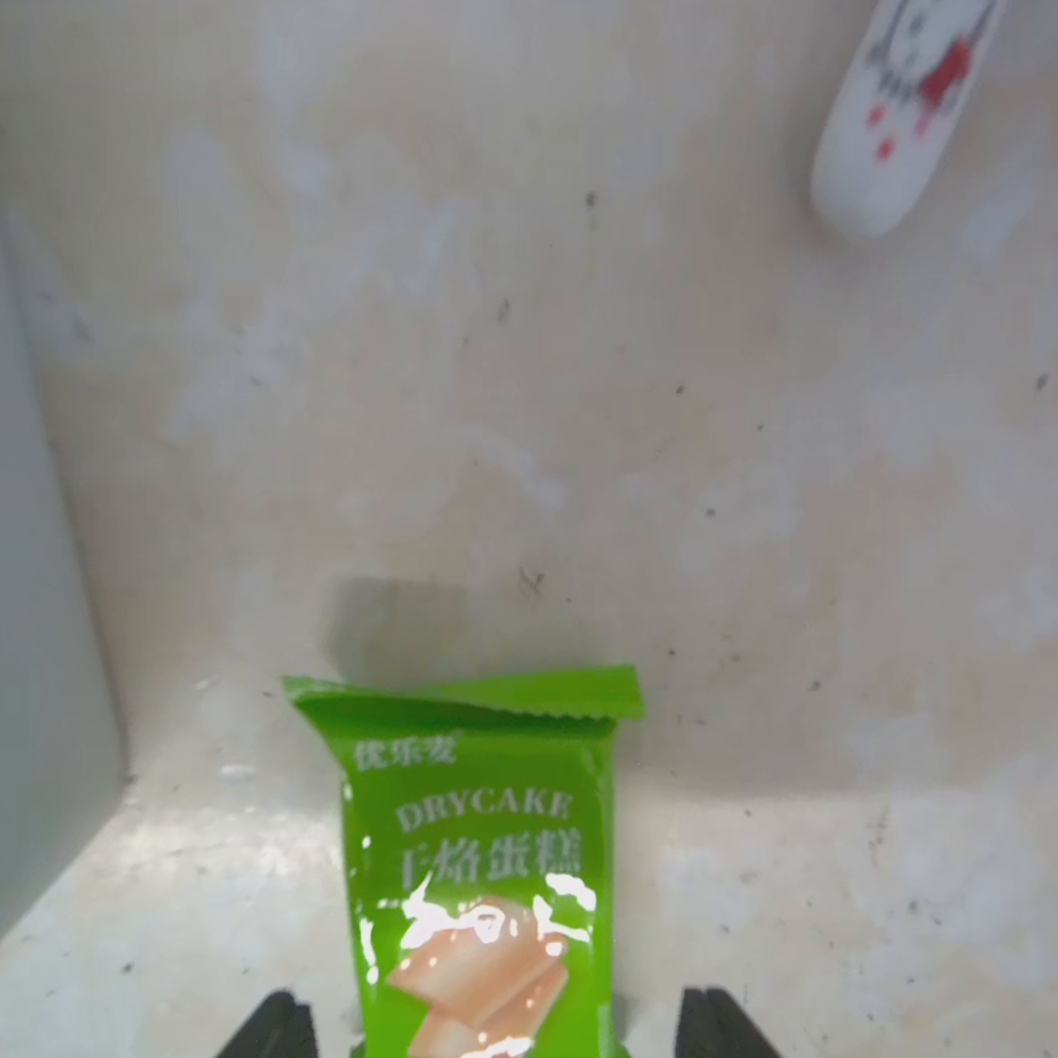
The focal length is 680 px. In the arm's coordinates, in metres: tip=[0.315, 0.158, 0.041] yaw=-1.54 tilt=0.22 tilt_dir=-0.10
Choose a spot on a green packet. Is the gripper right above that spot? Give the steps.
Green packet: at (477, 791)
Where the gripper would land: (503, 925)
Offset right in the picture: about -0.004 m
Offset up in the picture: about 0.021 m
Picture right, in the arm's axes = (cos(yaw), sin(yaw)) = (cos(-1.54), sin(-1.54)) = (0.031, -1.000)
Picture up, in the arm's axes = (-sin(yaw), cos(yaw)) = (1.000, 0.031)
Move = offset right * picture right + offset up * picture up = -0.004 * (0.031, -1.000) + 0.021 * (1.000, 0.031) = (0.021, 0.005) m
Goal = tip + move = (0.315, 0.158) + (0.021, 0.005) = (0.336, 0.163) m
Distance to move = sqrt(0.021^2 + 0.005^2) = 0.022 m
Lined up (within 0.02 m)? 0.022 >= 0.02, so no
